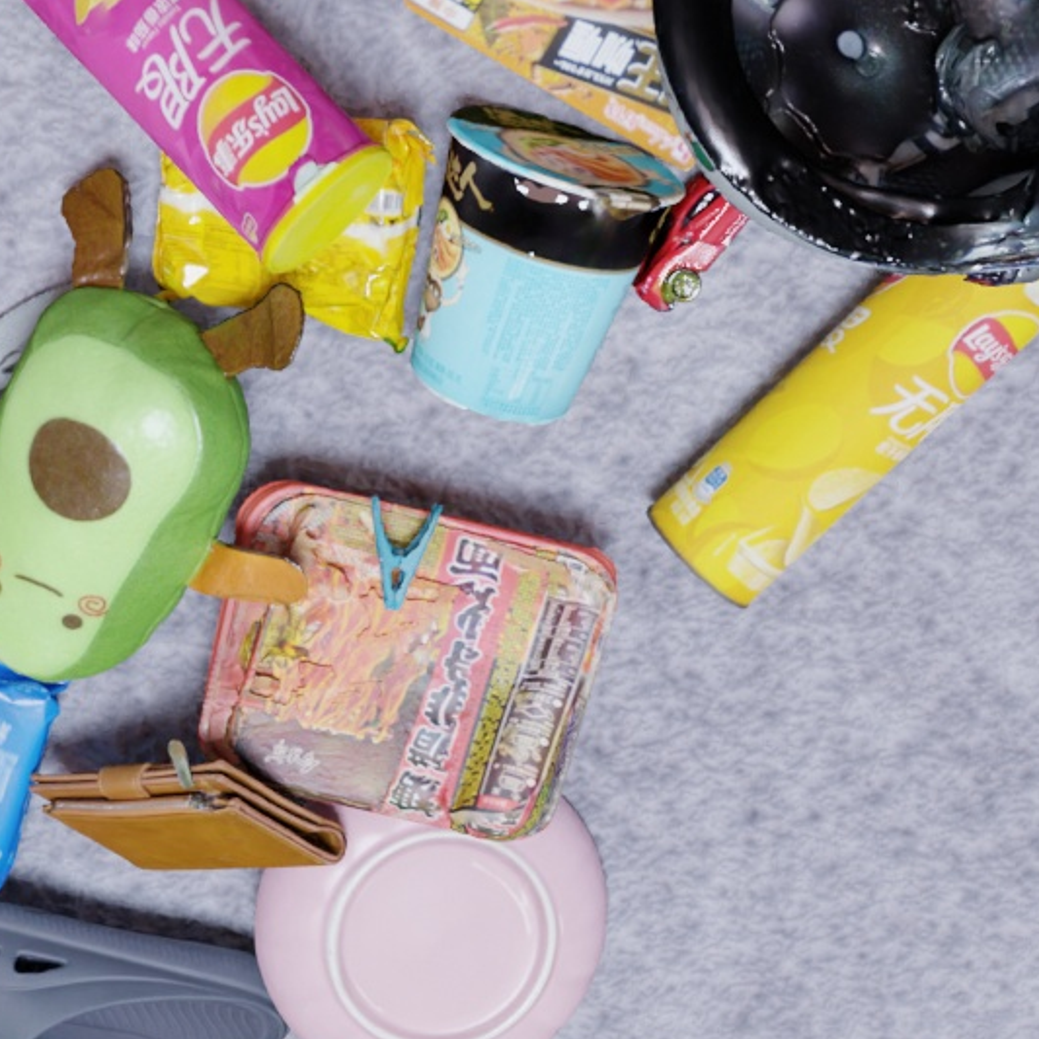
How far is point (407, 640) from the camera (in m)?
0.852
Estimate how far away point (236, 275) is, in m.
0.800
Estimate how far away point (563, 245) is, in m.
0.758
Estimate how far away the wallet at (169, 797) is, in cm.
90.1
